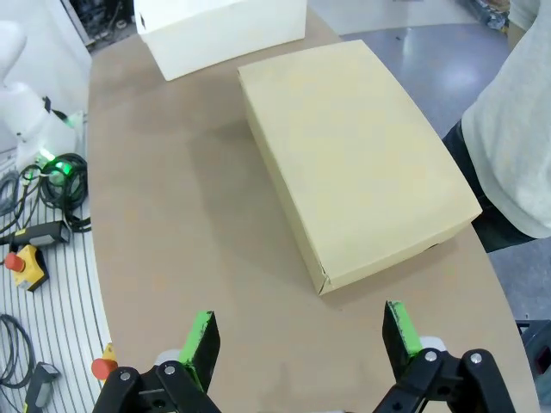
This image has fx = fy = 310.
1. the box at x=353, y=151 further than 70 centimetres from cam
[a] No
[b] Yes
[a]
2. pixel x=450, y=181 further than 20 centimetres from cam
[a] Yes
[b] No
[a]
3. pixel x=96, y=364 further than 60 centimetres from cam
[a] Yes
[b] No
[b]
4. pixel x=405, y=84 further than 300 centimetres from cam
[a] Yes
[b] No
[b]
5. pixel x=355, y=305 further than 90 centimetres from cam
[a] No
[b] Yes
[a]
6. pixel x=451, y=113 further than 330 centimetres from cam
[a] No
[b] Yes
[a]
